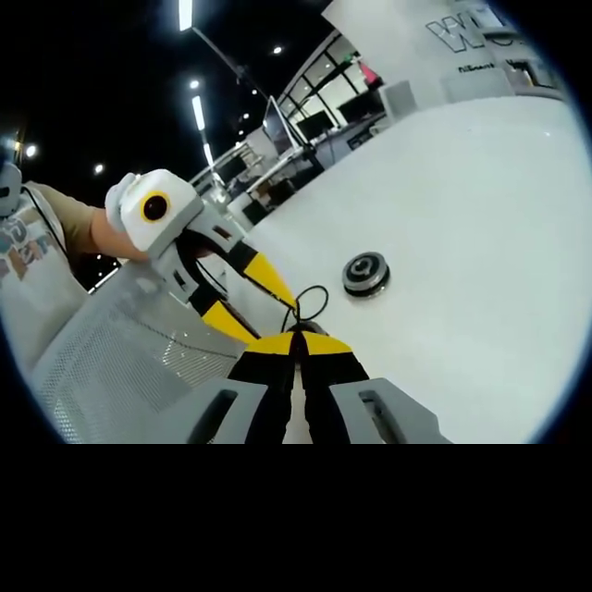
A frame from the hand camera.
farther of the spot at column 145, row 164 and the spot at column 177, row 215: The spot at column 145, row 164.
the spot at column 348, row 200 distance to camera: 343mm.
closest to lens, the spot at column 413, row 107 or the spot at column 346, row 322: The spot at column 346, row 322.
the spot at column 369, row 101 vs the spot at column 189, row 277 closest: The spot at column 189, row 277.
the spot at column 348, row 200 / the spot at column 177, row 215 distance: 280mm.
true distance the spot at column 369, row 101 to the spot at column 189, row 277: 2844mm.
